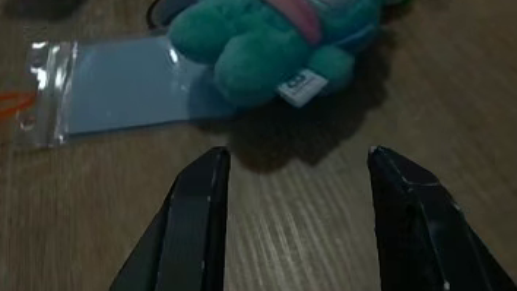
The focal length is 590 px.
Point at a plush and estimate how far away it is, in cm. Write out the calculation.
Pixel: (304, 12)
Edges: (180, 51), (382, 4)
Span in pixels = sqrt((382 - 180)**2 + (51 - 4)**2) = 207 px
True span ~ 9.3 cm
Depth = focal length * true span / span in pixels = 590 * 9.3 / 207 = 26.5 cm
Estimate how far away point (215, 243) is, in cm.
8.3
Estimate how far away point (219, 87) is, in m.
0.248
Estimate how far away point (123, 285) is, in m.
0.077
